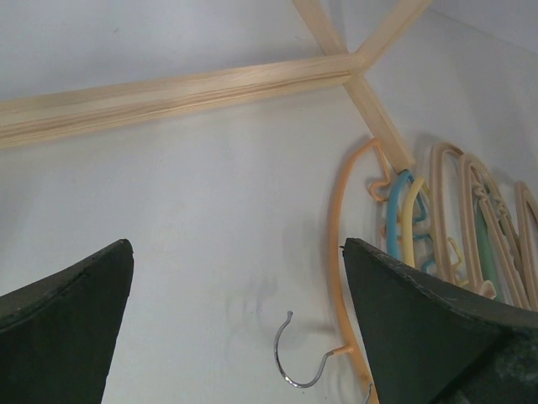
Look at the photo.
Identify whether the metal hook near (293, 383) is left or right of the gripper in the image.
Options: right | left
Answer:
right
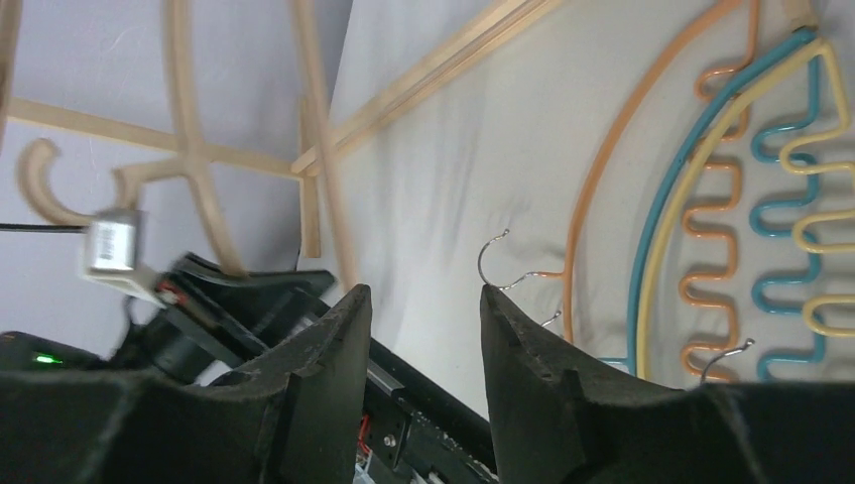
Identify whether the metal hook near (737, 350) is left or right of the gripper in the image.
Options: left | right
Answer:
right
